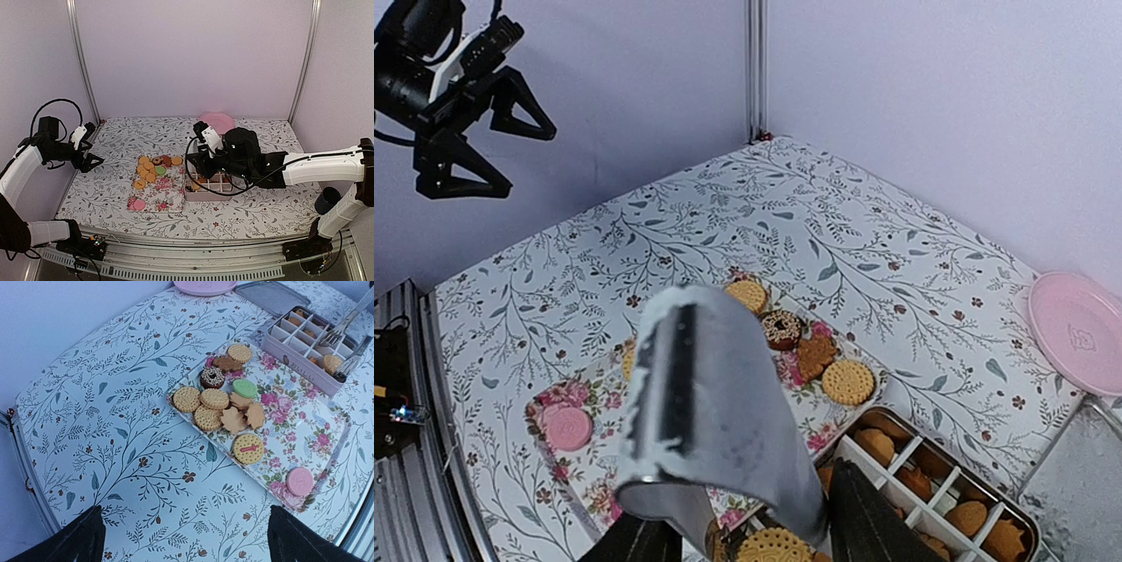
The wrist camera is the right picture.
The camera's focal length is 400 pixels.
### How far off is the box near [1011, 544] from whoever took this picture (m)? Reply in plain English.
Estimated at 0.203 meters.

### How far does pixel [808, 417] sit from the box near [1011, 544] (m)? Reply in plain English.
Somewhere around 0.207 meters.

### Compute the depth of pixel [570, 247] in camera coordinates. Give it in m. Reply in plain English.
The depth is 0.524 meters.

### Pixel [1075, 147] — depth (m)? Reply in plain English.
The depth is 0.366 meters.

